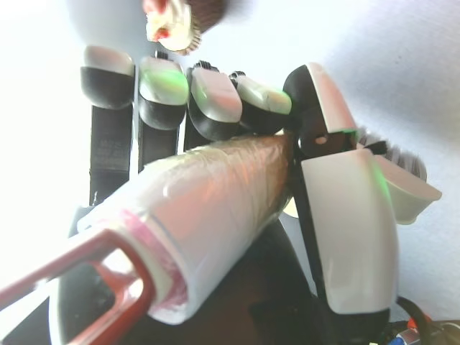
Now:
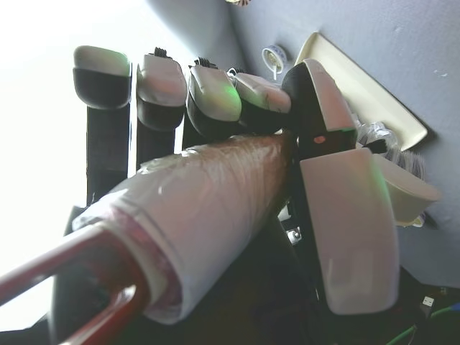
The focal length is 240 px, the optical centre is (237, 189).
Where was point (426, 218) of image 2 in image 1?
hidden
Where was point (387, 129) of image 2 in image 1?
hidden
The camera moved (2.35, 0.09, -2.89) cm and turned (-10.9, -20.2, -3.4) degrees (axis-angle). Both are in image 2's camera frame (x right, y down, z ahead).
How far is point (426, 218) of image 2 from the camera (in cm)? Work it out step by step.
In image 1: hidden, so can't triangulate
Depth ≈ 40.7 cm
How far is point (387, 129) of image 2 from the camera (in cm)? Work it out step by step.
In image 1: hidden, so can't triangulate
Depth ≈ 35.3 cm
